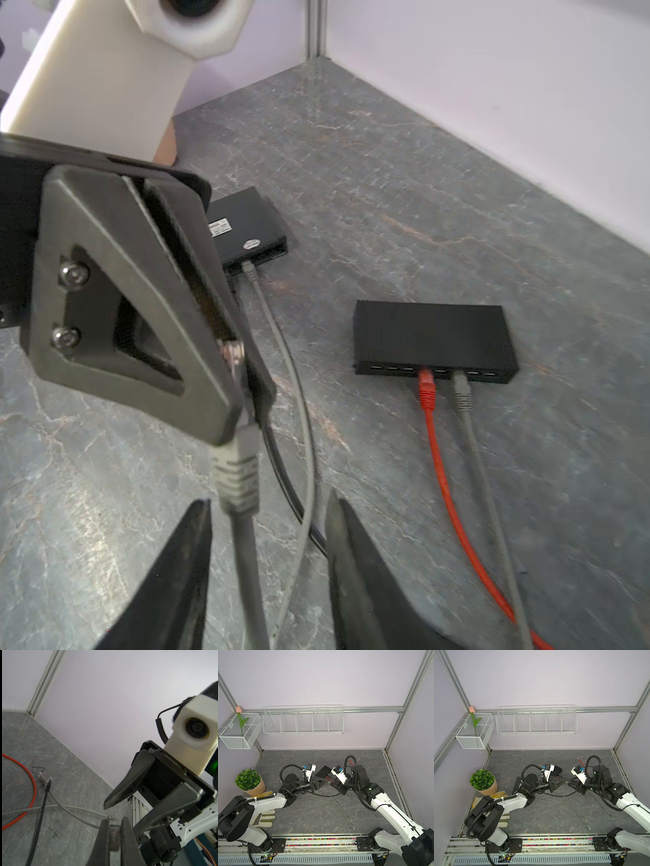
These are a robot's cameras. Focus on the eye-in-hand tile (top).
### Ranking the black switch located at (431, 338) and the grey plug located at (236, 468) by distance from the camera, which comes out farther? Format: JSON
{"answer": "black switch"}

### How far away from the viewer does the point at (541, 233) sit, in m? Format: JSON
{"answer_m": 0.479}

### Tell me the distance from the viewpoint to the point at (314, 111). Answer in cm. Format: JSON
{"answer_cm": 61.1}

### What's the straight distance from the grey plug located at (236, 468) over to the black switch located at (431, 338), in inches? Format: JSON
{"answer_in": 11.8}

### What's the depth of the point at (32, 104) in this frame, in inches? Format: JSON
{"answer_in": 3.5}

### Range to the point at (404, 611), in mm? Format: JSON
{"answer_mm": 65}

